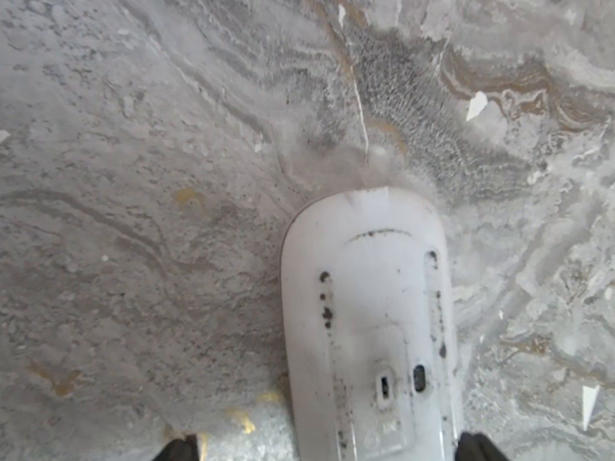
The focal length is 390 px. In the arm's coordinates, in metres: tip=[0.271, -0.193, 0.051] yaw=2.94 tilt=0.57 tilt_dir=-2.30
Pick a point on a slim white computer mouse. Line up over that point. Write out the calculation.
Slim white computer mouse: pixel (371, 354)
Where the gripper would land: (307, 415)
Gap right in the image ≈ 0.018 m
Gap up in the image ≈ 0.016 m
Image right, in the arm's axes = (cos(yaw), sin(yaw)) = (cos(2.94), sin(2.94)) = (-0.980, 0.200)
Image up, in the arm's axes = (-sin(yaw), cos(yaw)) = (-0.200, -0.980)
Move = gap right * image right + gap up * image up = 0.018 * (-0.980, 0.200) + 0.016 * (-0.200, -0.980) = (-0.021, -0.012) m
New position = tip + move = (0.271, -0.193) + (-0.021, -0.012) = (0.250, -0.205) m
Distance to move = sqrt((-0.021)^2 + (-0.012)^2) = 0.024 m
Already lined up (within 0.02 m)? 0.024 >= 0.02, so no
